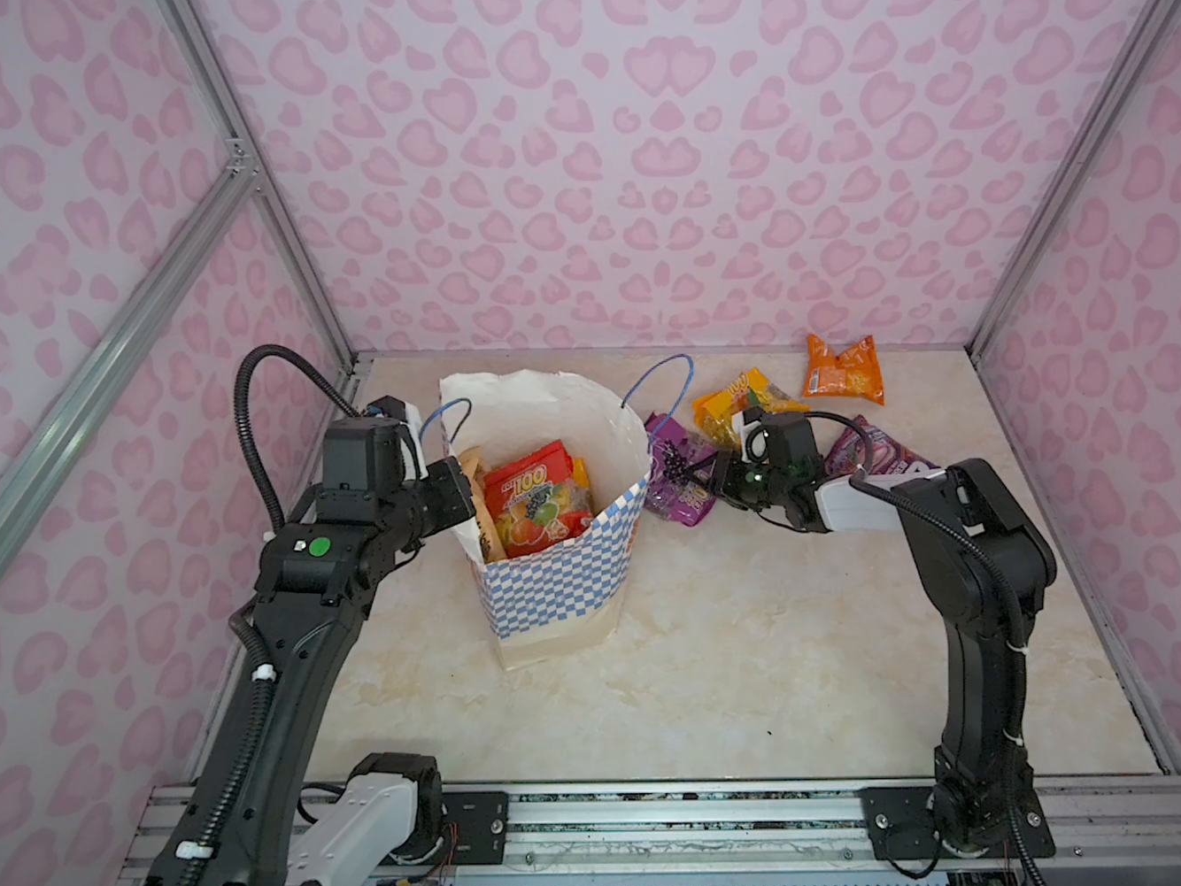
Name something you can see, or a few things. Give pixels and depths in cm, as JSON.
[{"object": "aluminium base rail", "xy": [573, 832], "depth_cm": 75.6}]
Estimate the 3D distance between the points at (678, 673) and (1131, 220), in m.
0.87
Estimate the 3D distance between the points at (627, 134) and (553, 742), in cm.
81.9
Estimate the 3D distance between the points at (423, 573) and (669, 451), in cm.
40.0
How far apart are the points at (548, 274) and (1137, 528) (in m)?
0.95
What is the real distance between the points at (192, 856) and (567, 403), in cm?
58.9
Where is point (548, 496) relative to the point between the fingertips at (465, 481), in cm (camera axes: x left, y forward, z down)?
-8.5, 9.3, 3.0
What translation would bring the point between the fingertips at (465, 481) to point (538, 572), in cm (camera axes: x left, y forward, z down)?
-9.0, -4.0, 9.4
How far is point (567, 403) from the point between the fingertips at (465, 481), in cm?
18.1
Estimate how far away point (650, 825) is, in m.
0.76
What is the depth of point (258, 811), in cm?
39.6
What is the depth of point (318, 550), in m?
0.49
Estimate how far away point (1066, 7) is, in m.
0.83
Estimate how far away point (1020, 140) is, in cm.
96.5
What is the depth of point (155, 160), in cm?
78.7
